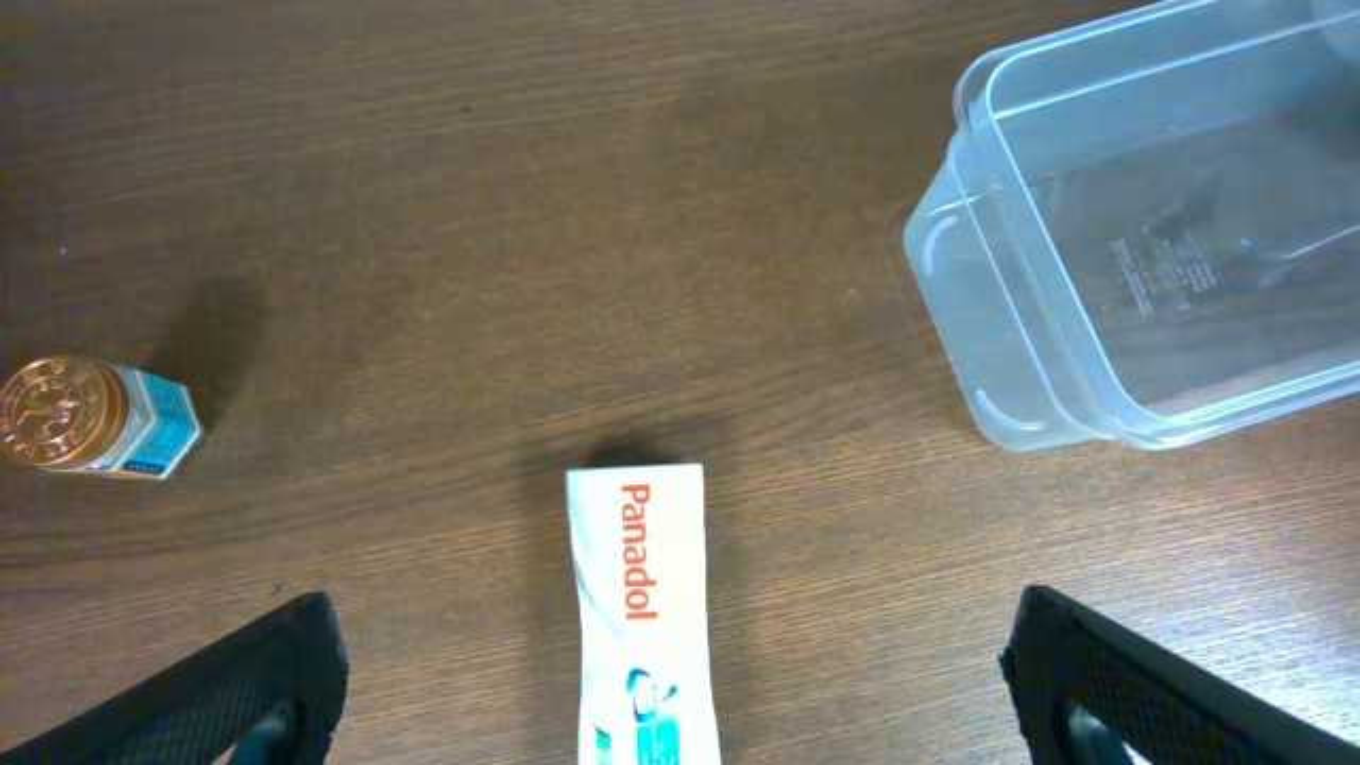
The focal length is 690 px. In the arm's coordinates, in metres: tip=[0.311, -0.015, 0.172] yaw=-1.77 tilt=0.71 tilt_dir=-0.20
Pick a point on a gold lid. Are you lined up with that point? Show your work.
Gold lid: pixel (64, 396)
Going straight down, the gripper lands at: (680, 591)
Offset right in the image ≈ -0.208 m
Offset up in the image ≈ 0.062 m
Image right, in the arm's axes = (cos(yaw), sin(yaw)) = (cos(-1.77), sin(-1.77)) = (-0.198, -0.980)
Image up, in the arm's axes = (-sin(yaw), cos(yaw)) = (0.980, -0.198)
Move = offset right × image right + offset up × image up = -0.208 × (-0.198, -0.980) + 0.062 × (0.980, -0.198) = (0.102, 0.192) m
New position = tip + move = (0.311, -0.015) + (0.102, 0.192) = (0.413, 0.177) m
Length of the move = √(0.102² + 0.192²) = 0.217 m
Lined up (within 0.02 m)? 0.217 ≥ 0.02, so no
